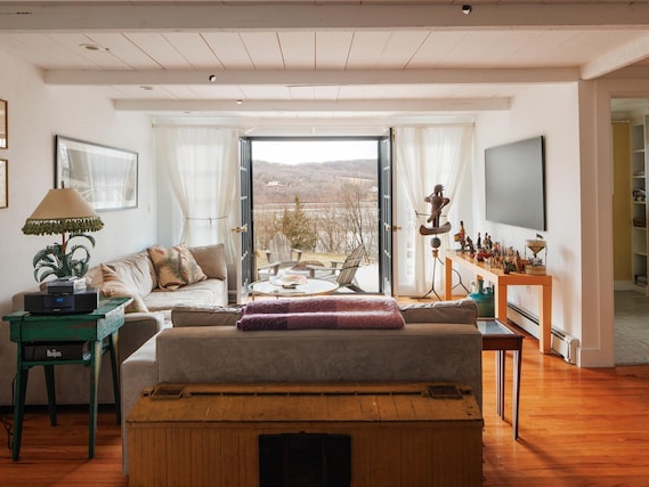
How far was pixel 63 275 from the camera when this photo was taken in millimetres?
3150

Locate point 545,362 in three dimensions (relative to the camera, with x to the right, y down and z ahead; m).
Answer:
(1.78, 0.95, 4.46)

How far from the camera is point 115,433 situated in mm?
3177

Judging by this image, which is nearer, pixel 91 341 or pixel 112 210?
pixel 91 341

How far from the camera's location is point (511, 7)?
9.25ft

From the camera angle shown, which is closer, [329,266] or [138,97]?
[138,97]

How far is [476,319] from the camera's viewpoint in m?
2.85

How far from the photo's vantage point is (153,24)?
284 centimetres

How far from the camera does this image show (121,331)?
139 inches

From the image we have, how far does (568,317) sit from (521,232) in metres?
1.23

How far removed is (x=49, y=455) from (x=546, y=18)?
11.3 ft

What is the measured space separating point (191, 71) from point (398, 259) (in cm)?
380

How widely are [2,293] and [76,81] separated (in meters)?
1.68

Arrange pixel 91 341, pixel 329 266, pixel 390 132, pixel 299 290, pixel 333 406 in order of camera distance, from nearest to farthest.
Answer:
pixel 333 406 → pixel 91 341 → pixel 299 290 → pixel 390 132 → pixel 329 266

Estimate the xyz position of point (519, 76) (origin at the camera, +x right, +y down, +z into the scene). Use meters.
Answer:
(1.48, -1.27, 4.23)

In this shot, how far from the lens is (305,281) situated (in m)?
5.30

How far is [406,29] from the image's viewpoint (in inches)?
113

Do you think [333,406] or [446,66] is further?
[446,66]

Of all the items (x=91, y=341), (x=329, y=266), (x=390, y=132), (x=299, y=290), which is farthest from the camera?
(x=329, y=266)

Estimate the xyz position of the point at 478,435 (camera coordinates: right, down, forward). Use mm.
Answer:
(617, 768, 2224)

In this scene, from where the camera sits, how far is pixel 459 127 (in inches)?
273

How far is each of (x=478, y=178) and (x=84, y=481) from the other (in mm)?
5625

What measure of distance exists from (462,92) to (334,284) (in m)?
2.21
